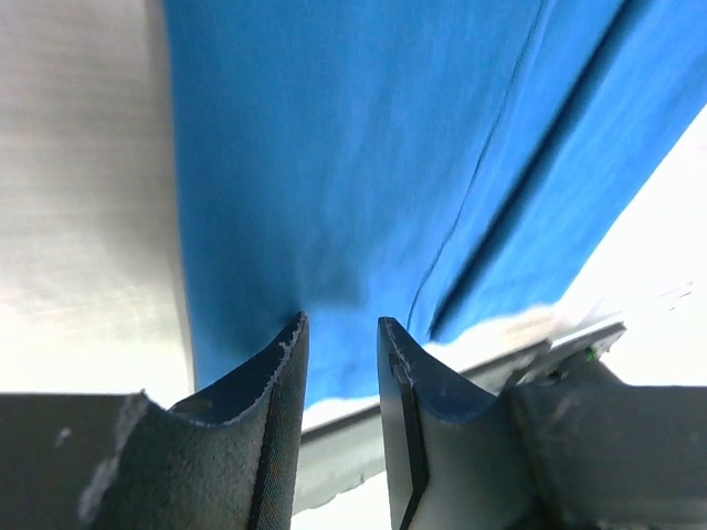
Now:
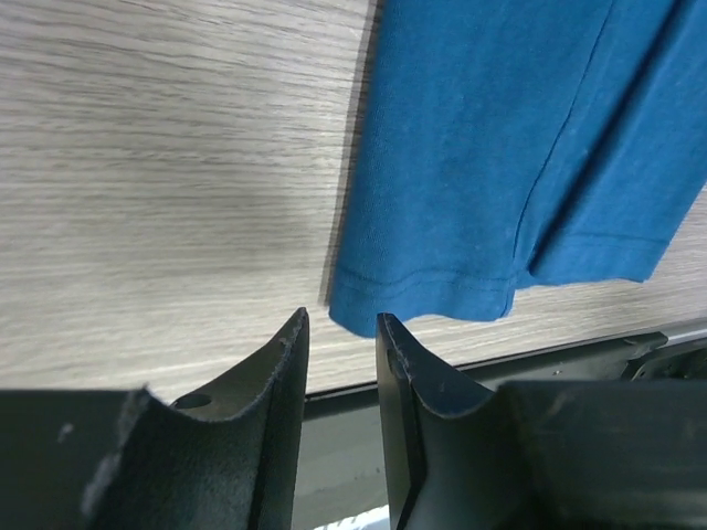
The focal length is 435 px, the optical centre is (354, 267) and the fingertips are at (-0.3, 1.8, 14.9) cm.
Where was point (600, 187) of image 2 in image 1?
[504, 251]
